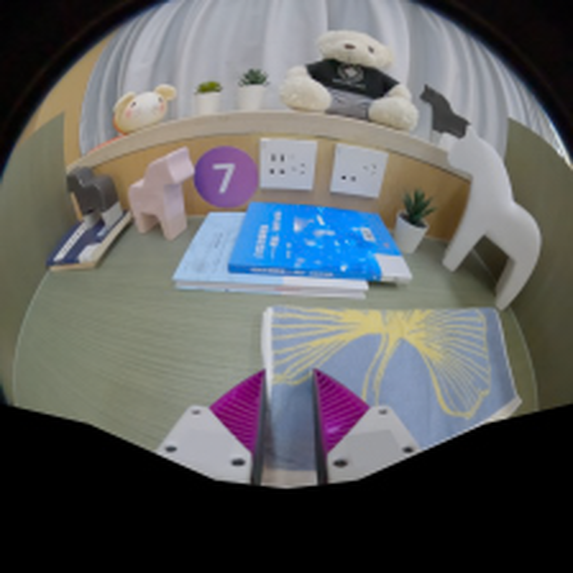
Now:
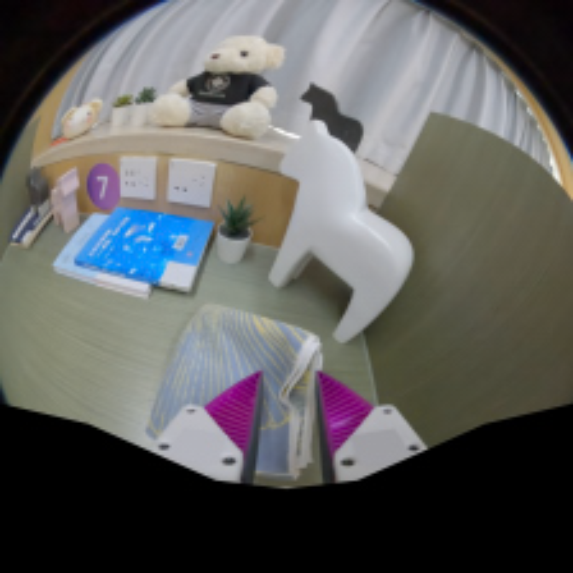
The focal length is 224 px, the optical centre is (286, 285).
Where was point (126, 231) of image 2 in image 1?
[292, 226]
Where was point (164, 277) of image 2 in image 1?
[384, 271]
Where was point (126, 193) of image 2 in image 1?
[270, 183]
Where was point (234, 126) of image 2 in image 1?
[395, 118]
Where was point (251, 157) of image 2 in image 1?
[416, 149]
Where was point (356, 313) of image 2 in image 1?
[516, 281]
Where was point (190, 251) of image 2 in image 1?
[385, 243]
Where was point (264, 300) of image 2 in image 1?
[451, 283]
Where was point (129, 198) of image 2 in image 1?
[273, 189]
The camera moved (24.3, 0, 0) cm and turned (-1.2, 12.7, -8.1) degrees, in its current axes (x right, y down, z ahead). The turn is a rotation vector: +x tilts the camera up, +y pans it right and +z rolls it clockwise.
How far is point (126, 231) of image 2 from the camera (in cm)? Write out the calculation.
Same point in image 1: (292, 226)
Lens distortion: too large to triangulate
Estimated depth ~ 32.1 cm
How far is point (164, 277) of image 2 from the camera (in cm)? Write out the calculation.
Same point in image 1: (384, 271)
Lens distortion: too large to triangulate
Estimated depth ~ 29.2 cm
